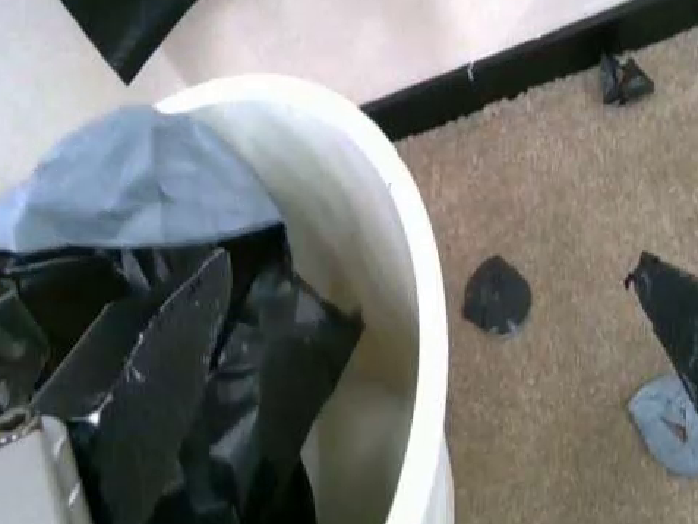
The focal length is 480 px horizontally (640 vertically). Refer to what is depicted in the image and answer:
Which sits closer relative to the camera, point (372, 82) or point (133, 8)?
point (133, 8)

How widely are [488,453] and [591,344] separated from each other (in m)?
0.122

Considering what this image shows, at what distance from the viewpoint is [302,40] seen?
487 mm

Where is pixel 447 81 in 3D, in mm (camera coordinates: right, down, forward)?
(112, -155, 529)

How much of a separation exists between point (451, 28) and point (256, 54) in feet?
0.675

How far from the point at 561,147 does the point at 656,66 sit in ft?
0.431

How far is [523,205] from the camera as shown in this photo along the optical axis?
492mm

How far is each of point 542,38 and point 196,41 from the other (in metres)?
0.368

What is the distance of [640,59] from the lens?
1.674ft

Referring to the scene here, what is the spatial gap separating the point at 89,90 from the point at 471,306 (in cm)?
42.5

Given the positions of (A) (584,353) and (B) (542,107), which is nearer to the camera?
(A) (584,353)

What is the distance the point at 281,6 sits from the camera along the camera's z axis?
1.514ft

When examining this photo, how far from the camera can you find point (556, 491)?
38.4 cm

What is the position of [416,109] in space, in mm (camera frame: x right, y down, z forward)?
(80, -135, 550)

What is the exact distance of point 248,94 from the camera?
0.864 feet

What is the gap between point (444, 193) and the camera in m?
0.529

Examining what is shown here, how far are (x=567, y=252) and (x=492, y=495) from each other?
193 millimetres

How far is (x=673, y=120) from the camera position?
0.470m

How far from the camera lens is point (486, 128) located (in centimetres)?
54.3

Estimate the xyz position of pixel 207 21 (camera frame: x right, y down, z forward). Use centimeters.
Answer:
(-13.7, -17.6, 46.5)

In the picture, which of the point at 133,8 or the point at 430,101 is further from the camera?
the point at 430,101
